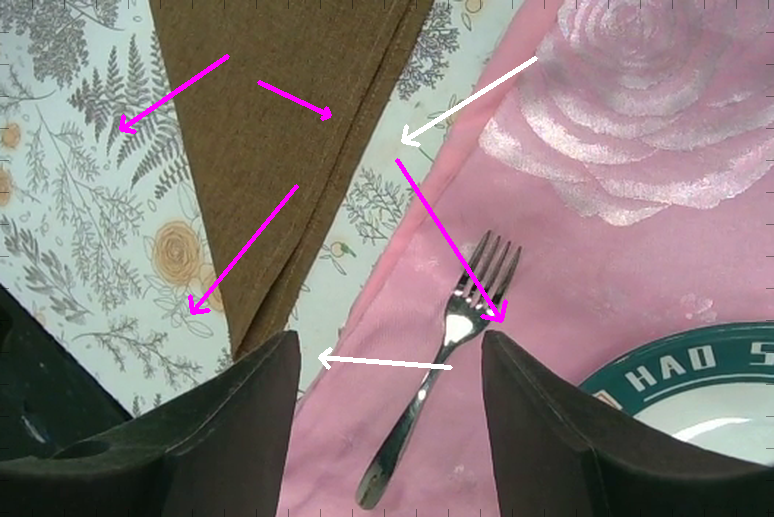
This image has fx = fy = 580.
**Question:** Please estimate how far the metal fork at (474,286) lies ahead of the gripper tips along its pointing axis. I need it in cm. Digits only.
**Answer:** 9.0

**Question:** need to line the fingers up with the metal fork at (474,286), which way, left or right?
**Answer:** right

